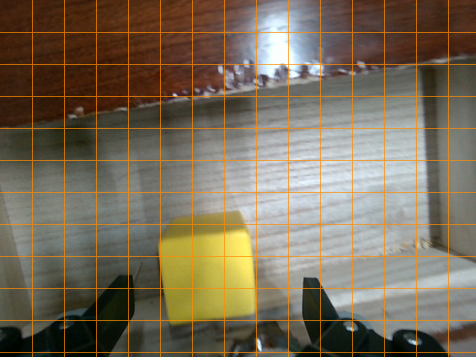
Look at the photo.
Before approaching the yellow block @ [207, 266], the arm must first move 6 millimetres to the left and 16 millimetres up.
